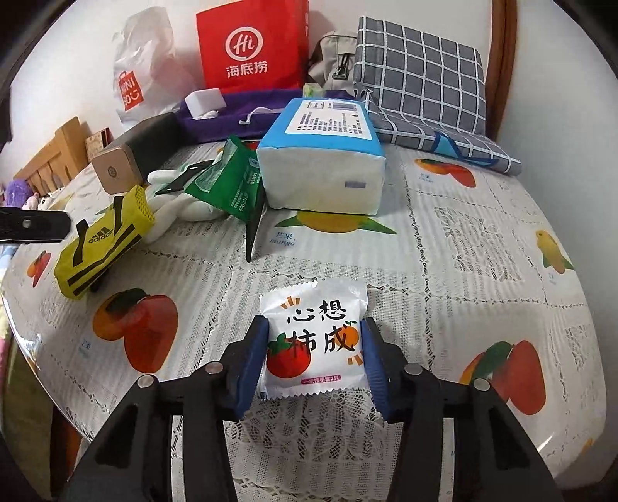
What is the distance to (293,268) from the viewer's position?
0.486ft

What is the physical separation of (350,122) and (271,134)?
67 mm

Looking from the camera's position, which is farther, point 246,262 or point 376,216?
point 376,216

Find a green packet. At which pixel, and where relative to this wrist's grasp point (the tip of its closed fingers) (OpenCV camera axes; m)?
[227, 182], offset (-0.068, -0.098, 0.038)

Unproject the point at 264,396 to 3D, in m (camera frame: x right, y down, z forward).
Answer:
(-0.024, 0.064, 0.100)

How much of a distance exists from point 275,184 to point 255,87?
1.353 ft

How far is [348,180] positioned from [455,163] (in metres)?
0.209

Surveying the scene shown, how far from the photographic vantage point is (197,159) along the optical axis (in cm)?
26.1

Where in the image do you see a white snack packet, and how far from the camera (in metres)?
[314, 340], 0.113 metres

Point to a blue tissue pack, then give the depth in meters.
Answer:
(324, 158), 0.148 meters

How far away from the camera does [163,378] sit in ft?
0.328

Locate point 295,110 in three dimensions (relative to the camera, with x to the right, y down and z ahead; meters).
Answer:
(-0.018, -0.147, 0.196)

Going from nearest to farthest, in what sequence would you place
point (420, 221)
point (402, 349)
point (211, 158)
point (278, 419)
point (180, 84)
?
point (278, 419) < point (402, 349) < point (420, 221) < point (211, 158) < point (180, 84)

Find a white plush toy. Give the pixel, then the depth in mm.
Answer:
[174, 208], 163 mm

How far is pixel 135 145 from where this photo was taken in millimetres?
196

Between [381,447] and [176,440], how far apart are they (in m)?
0.100

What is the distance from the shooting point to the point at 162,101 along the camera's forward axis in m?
0.367

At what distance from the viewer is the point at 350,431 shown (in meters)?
0.089

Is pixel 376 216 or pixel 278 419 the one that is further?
pixel 376 216

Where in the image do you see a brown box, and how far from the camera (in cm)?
[127,158], 19.2 cm

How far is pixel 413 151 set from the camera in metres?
0.271

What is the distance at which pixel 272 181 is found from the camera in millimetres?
165
